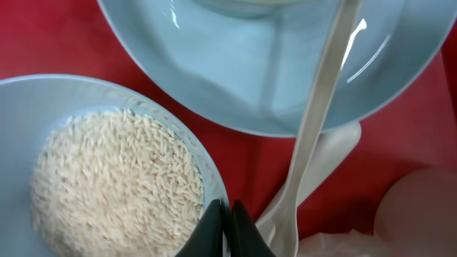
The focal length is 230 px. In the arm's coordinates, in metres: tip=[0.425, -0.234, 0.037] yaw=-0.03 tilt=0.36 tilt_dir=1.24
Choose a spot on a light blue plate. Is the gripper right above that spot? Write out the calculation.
Light blue plate: pixel (232, 64)
Where the gripper would land: (222, 194)
Offset right in the picture ≈ 0.006 m
Offset up in the picture ≈ 0.064 m
Picture right, in the arm's axes = (cos(yaw), sin(yaw)) = (cos(-0.03), sin(-0.03)) = (1.000, -0.030)
Picture up, in the arm's axes = (-sin(yaw), cos(yaw)) = (0.030, 1.000)
Move = offset right × picture right + offset up × picture up = 0.006 × (1.000, -0.030) + 0.064 × (0.030, 1.000) = (0.008, 0.064) m
New position = tip + move = (0.425, -0.234) + (0.008, 0.064) = (0.433, -0.170) m
Distance to move = √(0.008² + 0.064²) = 0.064 m
Lined up (within 0.02 m)? 0.064 ≥ 0.02, so no
